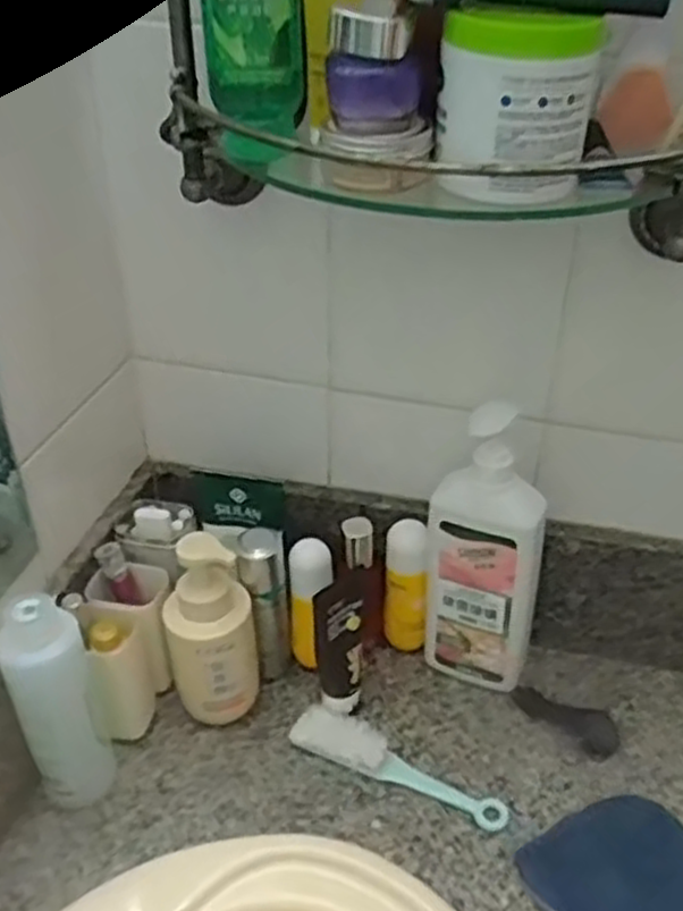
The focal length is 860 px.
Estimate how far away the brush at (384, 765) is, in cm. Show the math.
Edge pixels: (297, 719), (509, 812)
Physical size across the view ~ 20.6 cm
Size in pixels = sqrt((509 - 297)**2 + (812 - 719)**2) = 232 px
Depth = focal length * physical size / size in pixels = 860 * 20.6 / 232 = 76.4 cm
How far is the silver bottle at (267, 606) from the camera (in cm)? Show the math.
Edge pixels: (257, 528), (272, 681)
Physical size across the view ~ 14.5 cm
Size in pixels = sqrt((272 - 257)**2 + (681 - 528)**2) = 154 px
Depth = focal length * physical size / size in pixels = 860 * 14.5 / 154 = 81.0 cm
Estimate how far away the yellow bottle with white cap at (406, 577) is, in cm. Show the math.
Edge pixels: (407, 518), (403, 652)
Physical size across the view ~ 13.0 cm
Size in pixels = sqrt((407 - 403)**2 + (652 - 518)**2) = 134 px
Depth = focal length * physical size / size in pixels = 860 * 13.0 / 134 = 83.4 cm
